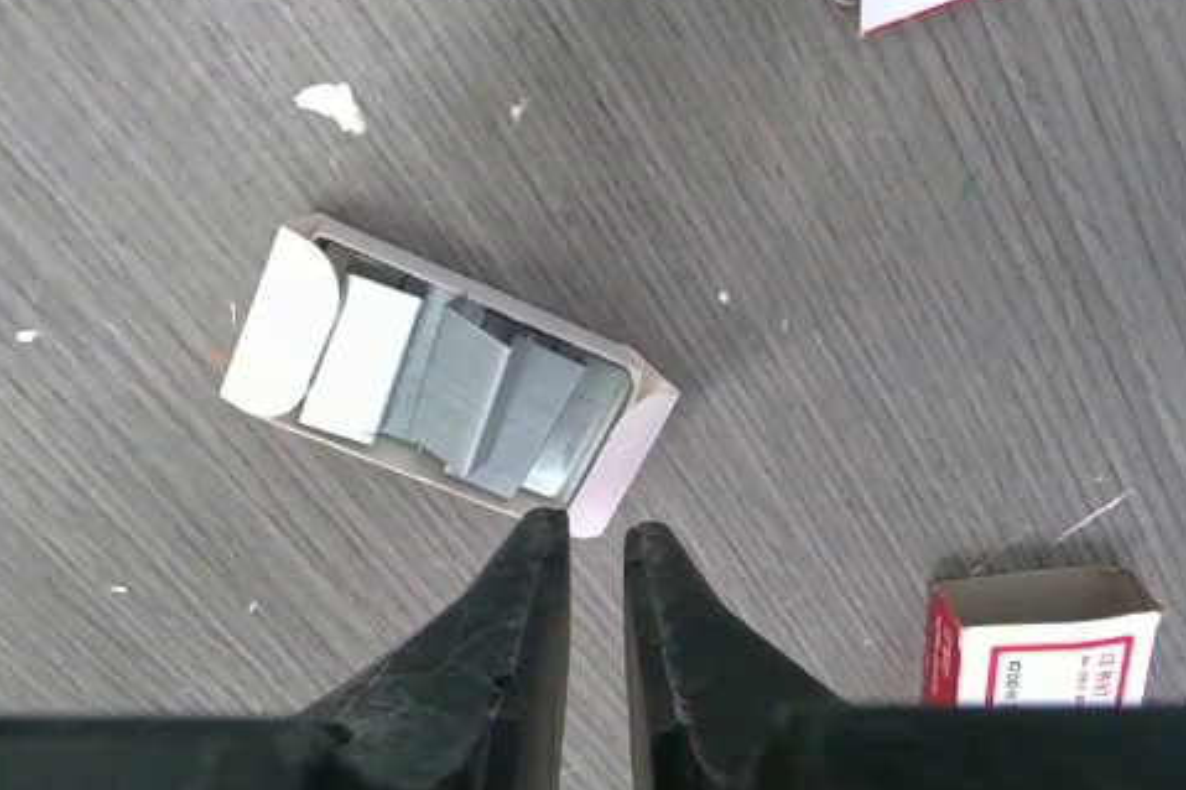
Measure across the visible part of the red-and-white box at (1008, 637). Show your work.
Actual size ≈ 3.9 cm
Edge pixels: (929, 637), (1152, 637)
Size in pixels = 1152 - 929 = 223 px
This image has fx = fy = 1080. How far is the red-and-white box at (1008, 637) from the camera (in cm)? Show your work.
Distance = focal length × actual size / size in pixels = 1080 × 3.9 / 223 = 18.9 cm
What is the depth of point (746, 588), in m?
0.202
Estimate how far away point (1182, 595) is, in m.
0.211
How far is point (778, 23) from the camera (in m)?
0.158
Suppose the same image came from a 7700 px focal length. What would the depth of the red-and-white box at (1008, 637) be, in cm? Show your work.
Distance = focal length × actual size / size in pixels = 7700 × 3.9 / 223 = 134.7 cm
